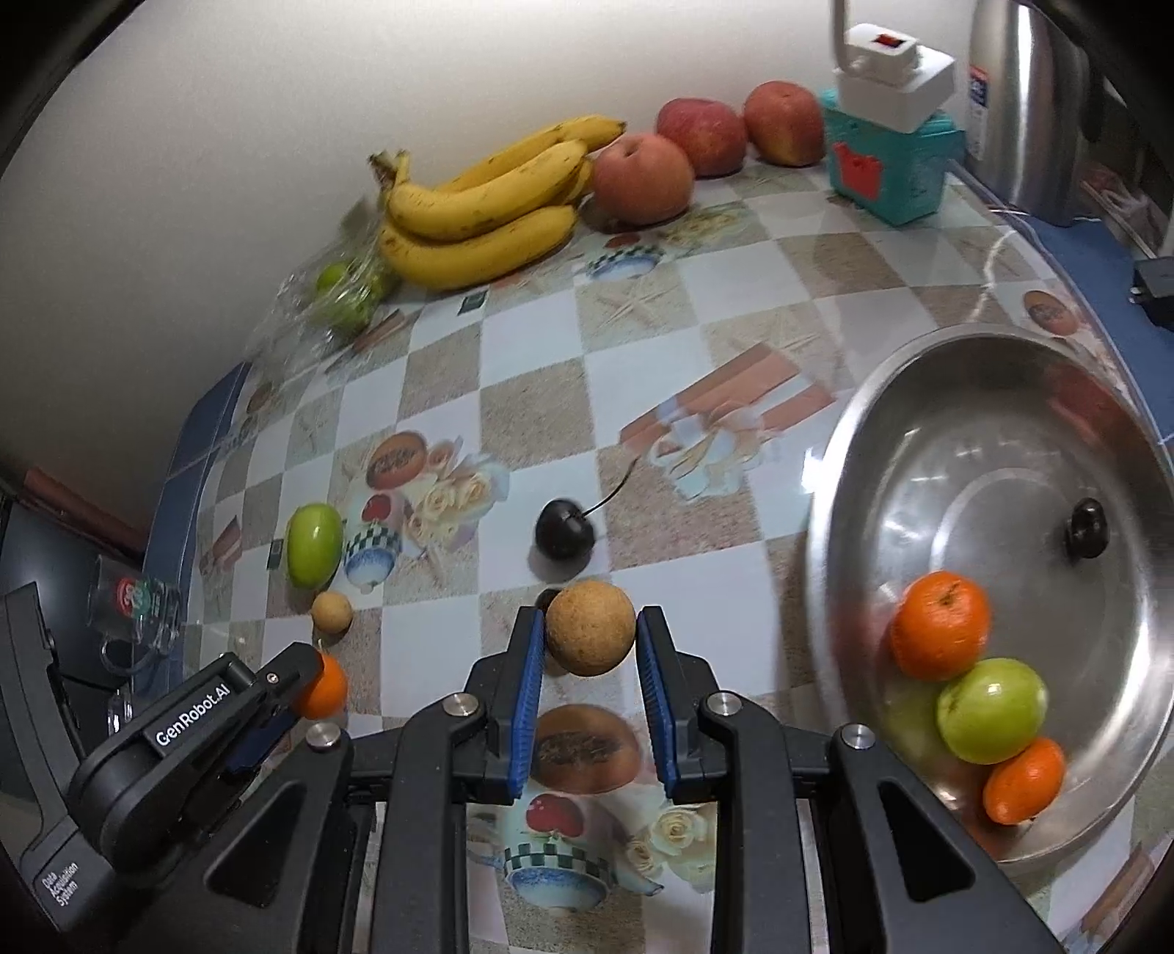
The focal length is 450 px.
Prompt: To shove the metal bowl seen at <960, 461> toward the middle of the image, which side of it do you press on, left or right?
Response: right

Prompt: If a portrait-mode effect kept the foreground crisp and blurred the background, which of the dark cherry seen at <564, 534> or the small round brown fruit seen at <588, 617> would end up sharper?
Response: the small round brown fruit

